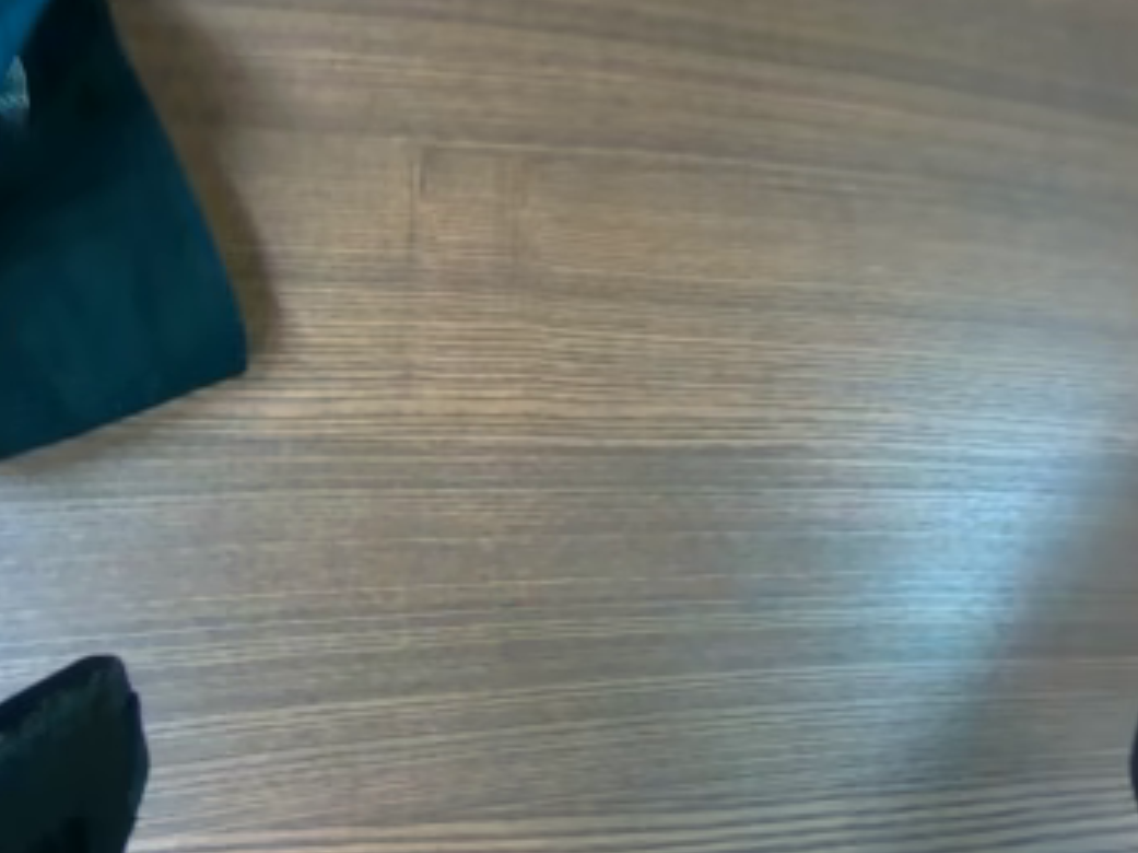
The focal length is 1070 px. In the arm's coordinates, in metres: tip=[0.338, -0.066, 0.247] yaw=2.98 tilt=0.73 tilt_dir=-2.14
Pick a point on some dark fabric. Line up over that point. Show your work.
Dark fabric: at (31, 316)
Where the gripper would land: (371, 596)
Offset right in the image: about -0.096 m
Offset up in the image: about 0.073 m
Image right, in the arm's axes = (cos(yaw), sin(yaw)) = (cos(2.98), sin(2.98)) = (-0.987, 0.161)
Image up, in the arm's axes = (-sin(yaw), cos(yaw)) = (-0.161, -0.987)
Move = offset right * image right + offset up * image up = -0.096 * (-0.987, 0.161) + 0.073 * (-0.161, -0.987) = (0.083, -0.088) m
Goal = tip + move = (0.338, -0.066) + (0.083, -0.088) = (0.421, -0.154) m
Distance to move = sqrt(0.083^2 + (-0.088)^2) = 0.121 m
Lined up before the move (within 0.02 m)? 0.121 >= 0.02, so no
